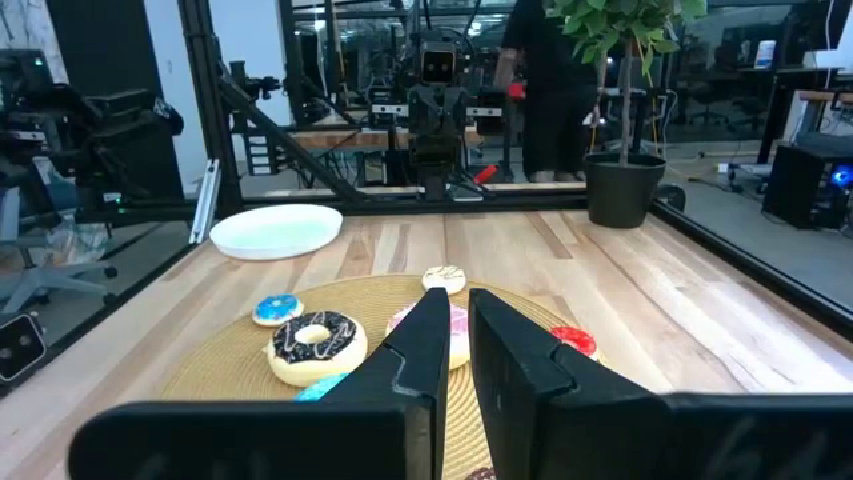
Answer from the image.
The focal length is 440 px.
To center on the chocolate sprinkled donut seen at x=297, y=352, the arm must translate left.
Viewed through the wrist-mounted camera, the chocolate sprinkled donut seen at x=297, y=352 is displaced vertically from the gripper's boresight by 0.143 m down.
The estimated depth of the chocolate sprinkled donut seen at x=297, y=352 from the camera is 0.333 m.
